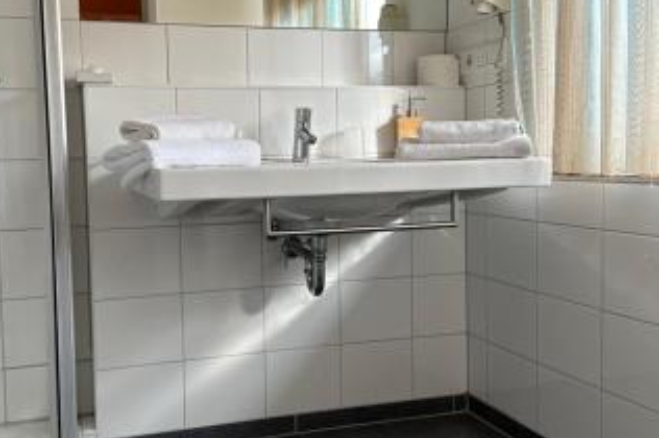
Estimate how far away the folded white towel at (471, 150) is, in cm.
181.4
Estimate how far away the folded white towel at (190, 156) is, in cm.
164.0
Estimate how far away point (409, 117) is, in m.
2.229
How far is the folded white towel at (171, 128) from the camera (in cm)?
174.1
